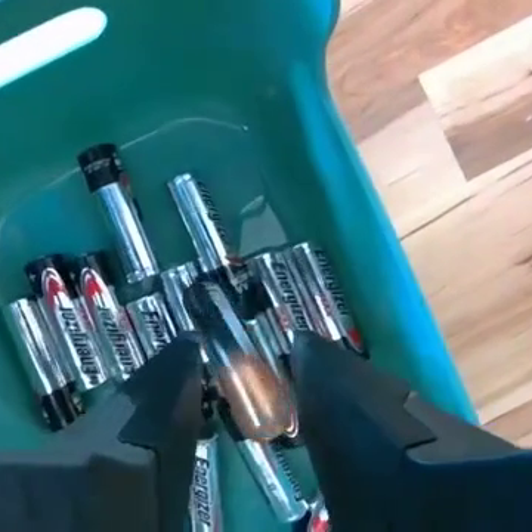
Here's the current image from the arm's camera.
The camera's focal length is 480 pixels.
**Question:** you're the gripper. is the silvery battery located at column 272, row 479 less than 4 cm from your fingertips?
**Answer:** No.

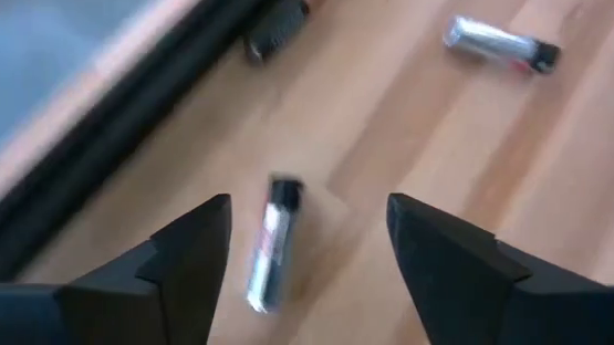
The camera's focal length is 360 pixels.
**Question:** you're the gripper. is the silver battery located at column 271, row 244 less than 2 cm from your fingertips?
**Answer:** No.

